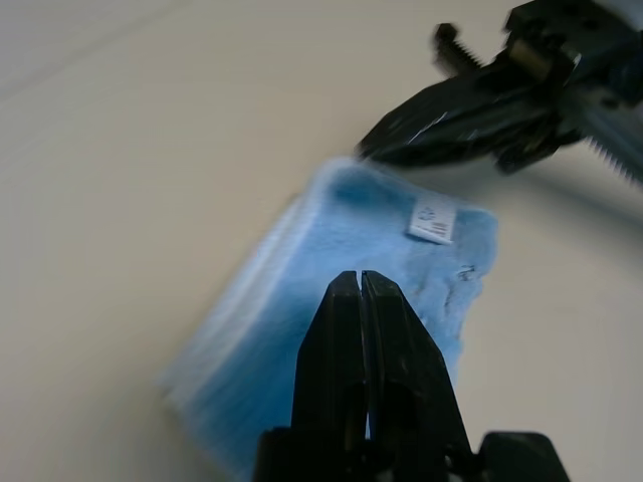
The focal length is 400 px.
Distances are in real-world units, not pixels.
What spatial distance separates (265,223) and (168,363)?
0.094 metres

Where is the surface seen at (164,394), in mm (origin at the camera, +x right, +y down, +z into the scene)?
(-70, 67, 177)

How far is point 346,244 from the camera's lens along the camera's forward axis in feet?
0.716

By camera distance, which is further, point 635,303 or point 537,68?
point 635,303

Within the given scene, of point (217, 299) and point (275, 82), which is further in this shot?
point (275, 82)

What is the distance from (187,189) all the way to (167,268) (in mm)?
58

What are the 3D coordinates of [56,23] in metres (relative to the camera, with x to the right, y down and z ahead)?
(-0.226, -0.189, 0.337)

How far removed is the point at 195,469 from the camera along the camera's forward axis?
6.40 inches

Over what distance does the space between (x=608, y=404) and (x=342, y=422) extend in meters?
0.201

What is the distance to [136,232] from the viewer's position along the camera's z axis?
8.81 inches

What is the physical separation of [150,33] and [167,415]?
32.1 centimetres

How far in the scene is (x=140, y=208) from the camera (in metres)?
0.234

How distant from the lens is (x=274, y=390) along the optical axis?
16.3 cm

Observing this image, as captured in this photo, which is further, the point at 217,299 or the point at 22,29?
the point at 22,29

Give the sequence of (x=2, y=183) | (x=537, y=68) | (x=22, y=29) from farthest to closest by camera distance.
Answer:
(x=22, y=29) → (x=2, y=183) → (x=537, y=68)

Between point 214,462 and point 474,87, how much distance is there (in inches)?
7.50

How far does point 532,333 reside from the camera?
21.9 centimetres

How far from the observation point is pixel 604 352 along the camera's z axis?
21.7 cm

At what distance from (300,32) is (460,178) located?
0.697 feet

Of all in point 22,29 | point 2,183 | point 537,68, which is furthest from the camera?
point 22,29

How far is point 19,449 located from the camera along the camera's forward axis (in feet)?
0.522

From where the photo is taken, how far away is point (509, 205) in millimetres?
273

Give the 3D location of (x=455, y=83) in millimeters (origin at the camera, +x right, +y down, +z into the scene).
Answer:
(57, -68, 167)
